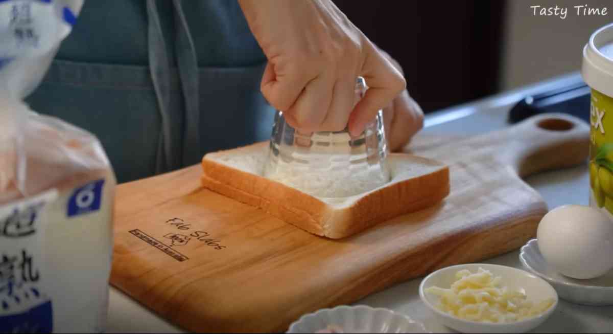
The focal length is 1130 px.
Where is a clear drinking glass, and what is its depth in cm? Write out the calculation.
Pixel: (330, 158)
Edge pixels: (266, 161), (386, 155)
Apparent size = √((386 − 266)² + (161 − 155)²) = 120 px
Actual size ≈ 8.2 cm
Distance = focal length × actual size ÷ apparent size = 1130 × 8.2 ÷ 120 = 77.2 cm
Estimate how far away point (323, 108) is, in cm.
71.6
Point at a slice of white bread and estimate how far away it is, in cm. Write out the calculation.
Pixel: (327, 212)
Edge pixels: (202, 182), (444, 197)
Apparent size = √((444 − 202)² + (197 − 182)²) = 242 px
Actual size ≈ 16.4 cm
Distance = focal length × actual size ÷ apparent size = 1130 × 16.4 ÷ 242 = 76.6 cm
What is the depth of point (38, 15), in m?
0.571
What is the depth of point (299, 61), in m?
0.698
